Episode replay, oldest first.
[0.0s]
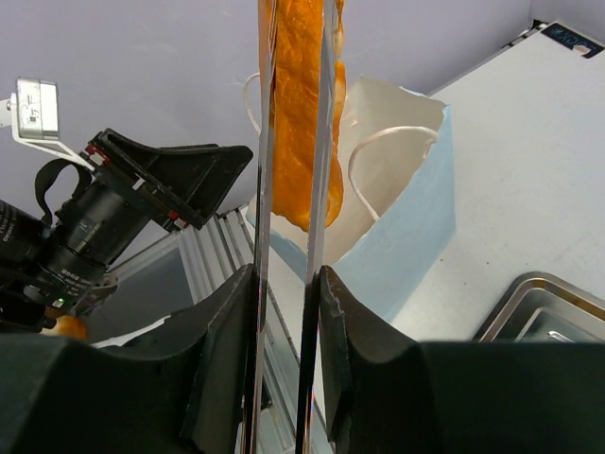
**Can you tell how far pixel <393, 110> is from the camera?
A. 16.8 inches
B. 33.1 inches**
A

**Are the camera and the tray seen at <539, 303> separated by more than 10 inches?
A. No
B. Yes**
B

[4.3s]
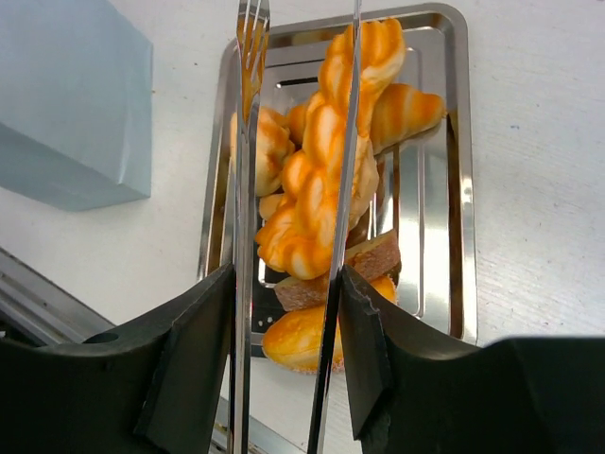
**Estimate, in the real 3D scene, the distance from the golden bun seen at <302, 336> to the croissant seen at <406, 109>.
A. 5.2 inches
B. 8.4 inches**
B

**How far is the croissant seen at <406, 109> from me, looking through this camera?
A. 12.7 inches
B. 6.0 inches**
A

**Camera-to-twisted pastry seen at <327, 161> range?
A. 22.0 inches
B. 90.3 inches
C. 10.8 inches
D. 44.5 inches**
C

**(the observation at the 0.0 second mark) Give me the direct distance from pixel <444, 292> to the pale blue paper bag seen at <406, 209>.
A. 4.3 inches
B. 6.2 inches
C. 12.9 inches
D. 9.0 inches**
D

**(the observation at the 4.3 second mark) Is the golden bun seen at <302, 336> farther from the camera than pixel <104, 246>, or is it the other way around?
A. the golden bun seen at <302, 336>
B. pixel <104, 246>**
B

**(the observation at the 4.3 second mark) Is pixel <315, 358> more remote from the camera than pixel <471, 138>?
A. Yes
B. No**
B

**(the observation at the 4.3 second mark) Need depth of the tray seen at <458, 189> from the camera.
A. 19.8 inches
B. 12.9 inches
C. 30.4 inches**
B

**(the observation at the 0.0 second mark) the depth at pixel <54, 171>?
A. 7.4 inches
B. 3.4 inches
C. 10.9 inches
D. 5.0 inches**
C

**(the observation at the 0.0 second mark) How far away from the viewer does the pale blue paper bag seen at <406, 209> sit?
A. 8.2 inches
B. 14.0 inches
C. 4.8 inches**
B

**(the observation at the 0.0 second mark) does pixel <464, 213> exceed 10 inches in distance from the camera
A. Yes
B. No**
A

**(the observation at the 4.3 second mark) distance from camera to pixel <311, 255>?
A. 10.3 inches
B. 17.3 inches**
A

